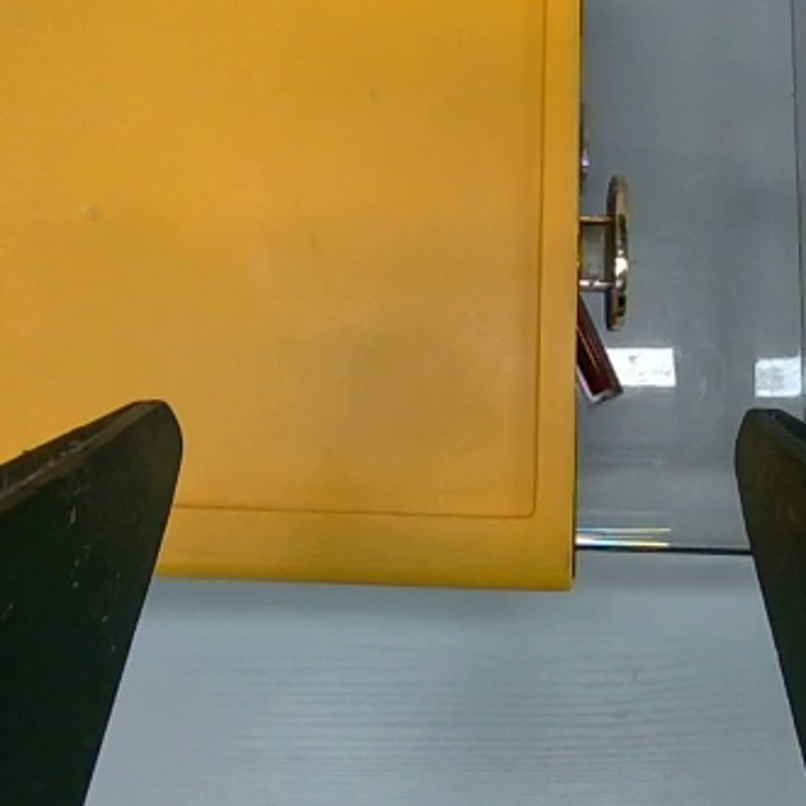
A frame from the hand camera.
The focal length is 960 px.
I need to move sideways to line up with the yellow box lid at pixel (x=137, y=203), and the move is 78 mm left.
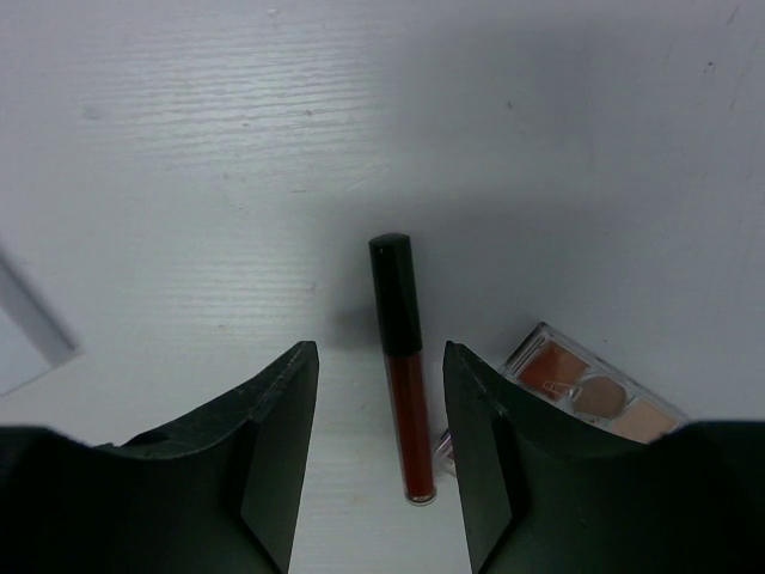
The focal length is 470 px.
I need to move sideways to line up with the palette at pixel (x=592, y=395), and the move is 75 mm right.
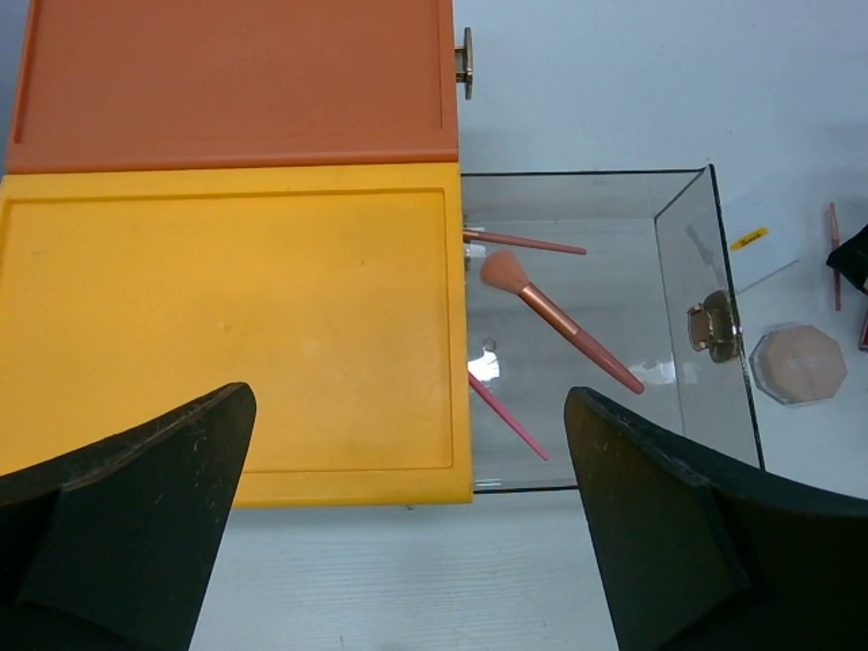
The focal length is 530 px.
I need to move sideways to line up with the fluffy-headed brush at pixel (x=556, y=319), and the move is 79 mm right.
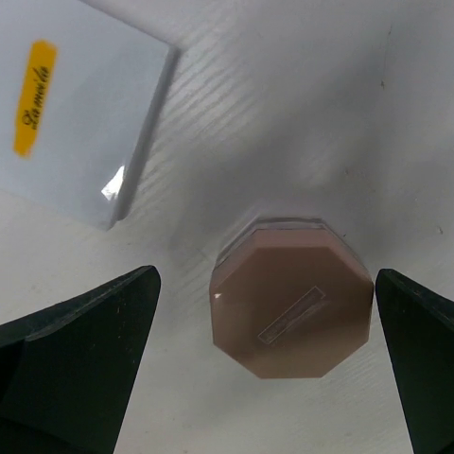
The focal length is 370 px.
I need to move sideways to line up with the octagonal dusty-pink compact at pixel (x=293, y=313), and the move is 10 mm right.
